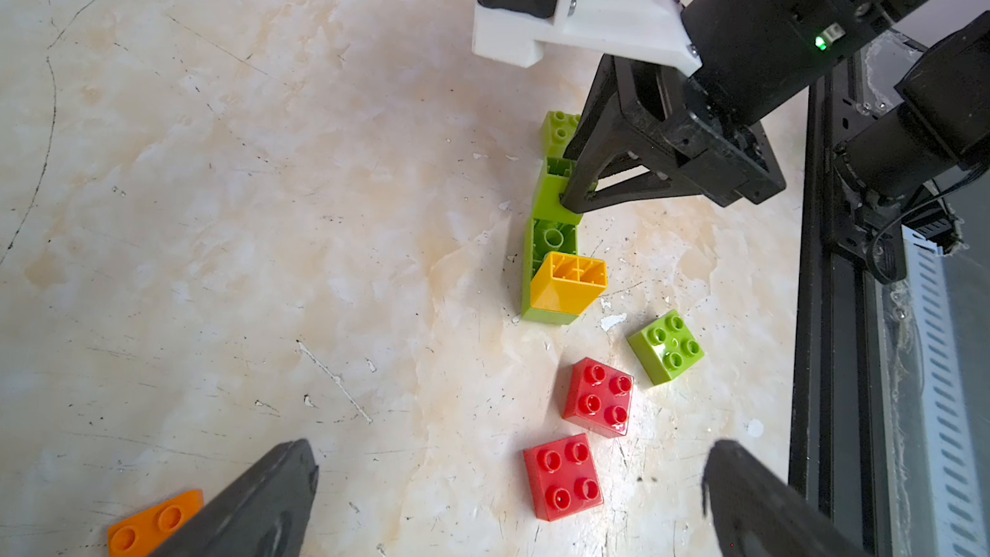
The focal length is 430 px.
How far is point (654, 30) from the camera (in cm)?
16.6
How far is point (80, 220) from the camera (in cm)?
23.5
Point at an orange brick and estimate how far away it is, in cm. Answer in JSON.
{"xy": [152, 526], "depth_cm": 17.9}
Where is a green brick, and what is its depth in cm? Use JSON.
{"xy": [665, 348], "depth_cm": 26.3}
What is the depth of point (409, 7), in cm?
37.5
